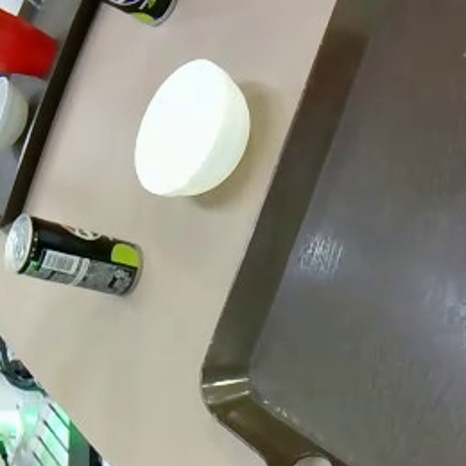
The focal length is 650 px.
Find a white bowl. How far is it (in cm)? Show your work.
Pixel: (194, 124)
Opposite edges: (163, 194), (224, 72)
Span in pixels = sqrt((224 - 163)^2 + (194 - 72)^2) = 136 px
Real span: about 10.4 cm
Distance = focal length * real span / span in pixels = 650 * 10.4 / 136 = 49.7 cm
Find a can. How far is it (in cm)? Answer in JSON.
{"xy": [47, 250], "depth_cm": 52.5}
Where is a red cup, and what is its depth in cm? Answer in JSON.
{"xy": [8, 43], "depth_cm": 78.0}
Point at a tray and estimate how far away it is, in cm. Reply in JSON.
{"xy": [461, 303], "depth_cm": 33.9}
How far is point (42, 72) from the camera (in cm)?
86.3
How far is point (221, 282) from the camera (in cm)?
49.9
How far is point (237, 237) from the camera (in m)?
0.49
